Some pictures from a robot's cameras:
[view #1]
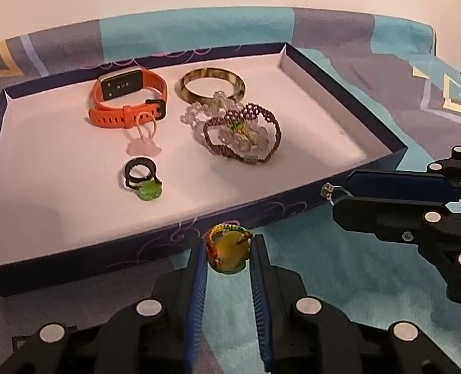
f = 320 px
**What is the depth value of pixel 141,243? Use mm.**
156 mm

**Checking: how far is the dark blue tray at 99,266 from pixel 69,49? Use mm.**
262 mm

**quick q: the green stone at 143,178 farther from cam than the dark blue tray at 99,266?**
yes

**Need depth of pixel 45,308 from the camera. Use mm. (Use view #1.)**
145 mm

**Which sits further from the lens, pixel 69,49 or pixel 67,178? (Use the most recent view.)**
pixel 69,49

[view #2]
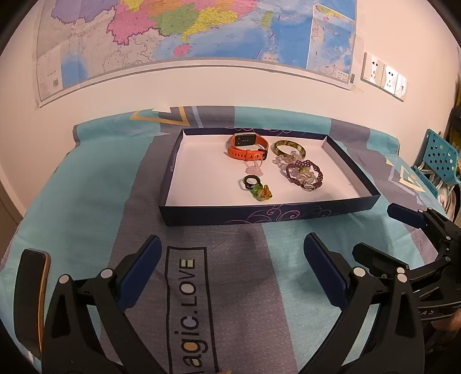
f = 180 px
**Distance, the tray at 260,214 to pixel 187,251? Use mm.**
83 mm

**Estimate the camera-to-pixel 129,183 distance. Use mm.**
228 mm

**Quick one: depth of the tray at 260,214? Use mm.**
182 mm

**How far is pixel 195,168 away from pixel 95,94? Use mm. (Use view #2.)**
350 mm

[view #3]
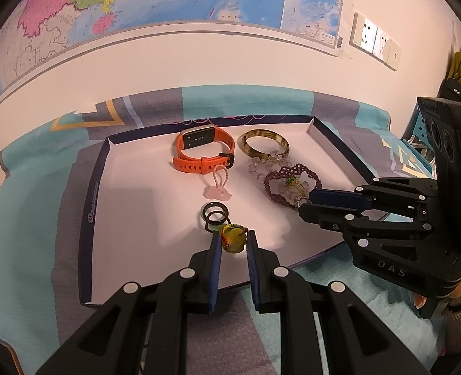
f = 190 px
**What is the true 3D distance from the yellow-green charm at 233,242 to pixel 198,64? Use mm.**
262 mm

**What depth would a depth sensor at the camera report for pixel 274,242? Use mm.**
149 mm

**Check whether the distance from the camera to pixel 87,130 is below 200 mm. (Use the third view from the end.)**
no

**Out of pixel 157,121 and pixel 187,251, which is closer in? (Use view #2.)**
pixel 187,251

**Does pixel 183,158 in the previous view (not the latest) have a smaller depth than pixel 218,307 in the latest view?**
no

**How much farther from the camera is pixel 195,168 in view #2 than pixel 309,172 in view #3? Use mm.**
74 mm

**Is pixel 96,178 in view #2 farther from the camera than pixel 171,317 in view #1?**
yes

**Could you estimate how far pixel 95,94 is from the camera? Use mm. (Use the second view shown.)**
297 mm

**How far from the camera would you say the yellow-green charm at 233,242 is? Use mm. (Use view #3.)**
123 mm

